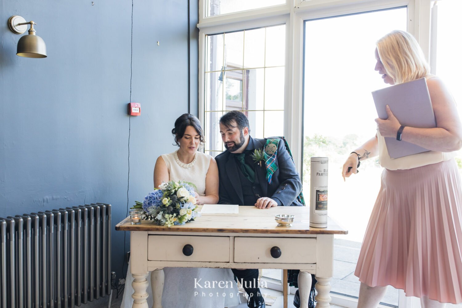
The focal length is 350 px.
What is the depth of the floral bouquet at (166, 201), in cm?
154.2
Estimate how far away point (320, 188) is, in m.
1.478
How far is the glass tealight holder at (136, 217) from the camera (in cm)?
157.9
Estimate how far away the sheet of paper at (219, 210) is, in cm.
186.2
